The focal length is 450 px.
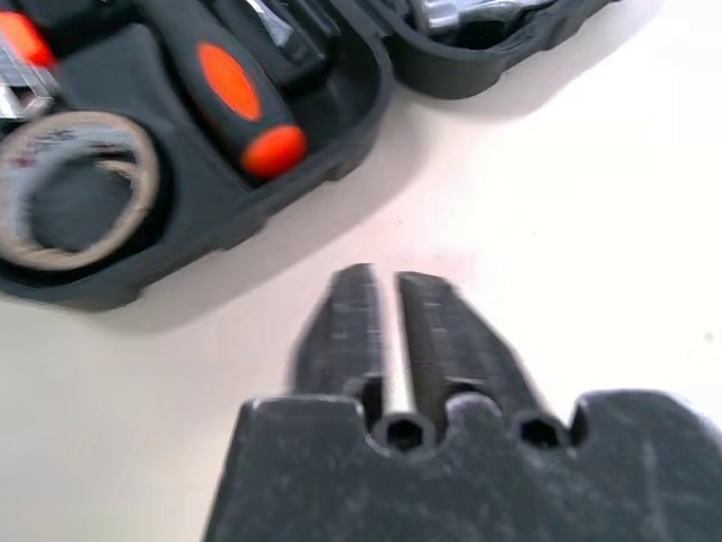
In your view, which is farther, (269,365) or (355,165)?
(355,165)

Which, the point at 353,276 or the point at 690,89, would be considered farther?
the point at 690,89

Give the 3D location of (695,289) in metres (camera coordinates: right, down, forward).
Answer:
(0.117, 0.007, 0.155)

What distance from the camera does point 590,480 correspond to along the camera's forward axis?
50 millimetres

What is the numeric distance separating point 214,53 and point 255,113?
0.03m

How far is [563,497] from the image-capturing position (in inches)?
1.90

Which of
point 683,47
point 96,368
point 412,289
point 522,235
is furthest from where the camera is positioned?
point 683,47

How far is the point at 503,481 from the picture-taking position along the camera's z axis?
50mm

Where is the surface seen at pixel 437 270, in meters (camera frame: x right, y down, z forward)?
(0.027, 0.001, 0.155)

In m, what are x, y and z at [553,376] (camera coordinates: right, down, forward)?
(0.063, 0.035, 0.144)

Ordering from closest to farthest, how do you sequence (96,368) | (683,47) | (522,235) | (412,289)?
(412,289) → (96,368) → (522,235) → (683,47)

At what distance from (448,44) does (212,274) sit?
12.0 cm

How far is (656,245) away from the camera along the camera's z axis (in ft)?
0.52

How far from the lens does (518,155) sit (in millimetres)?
169

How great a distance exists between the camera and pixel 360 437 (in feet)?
0.18

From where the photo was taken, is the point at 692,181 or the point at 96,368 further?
the point at 692,181

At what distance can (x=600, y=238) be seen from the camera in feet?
0.53

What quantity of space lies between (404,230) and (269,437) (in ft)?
0.37

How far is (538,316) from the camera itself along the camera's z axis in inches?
5.93

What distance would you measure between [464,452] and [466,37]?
0.16 meters

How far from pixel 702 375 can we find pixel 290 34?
0.599ft

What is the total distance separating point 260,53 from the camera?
161mm

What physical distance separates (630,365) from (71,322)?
0.18 m
